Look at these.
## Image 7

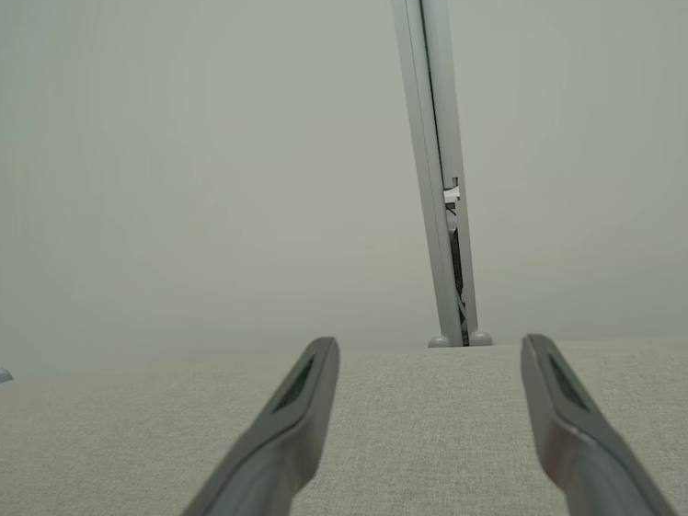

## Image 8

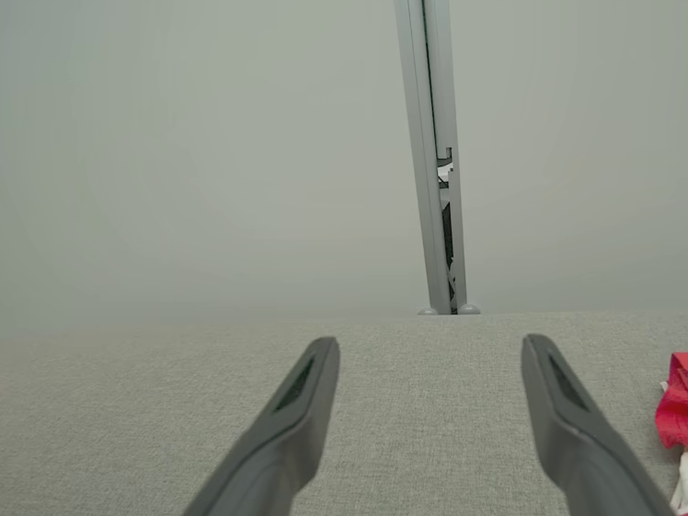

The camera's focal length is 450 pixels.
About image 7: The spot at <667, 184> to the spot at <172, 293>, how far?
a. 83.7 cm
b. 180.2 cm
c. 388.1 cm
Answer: a
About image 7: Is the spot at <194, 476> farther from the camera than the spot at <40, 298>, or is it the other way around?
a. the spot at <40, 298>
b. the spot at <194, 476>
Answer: a
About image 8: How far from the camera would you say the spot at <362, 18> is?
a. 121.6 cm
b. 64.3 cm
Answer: b
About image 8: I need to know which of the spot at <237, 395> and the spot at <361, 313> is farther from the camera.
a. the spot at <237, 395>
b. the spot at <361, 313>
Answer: b
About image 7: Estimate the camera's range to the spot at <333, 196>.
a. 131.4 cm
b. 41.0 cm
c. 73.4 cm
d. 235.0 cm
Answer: c
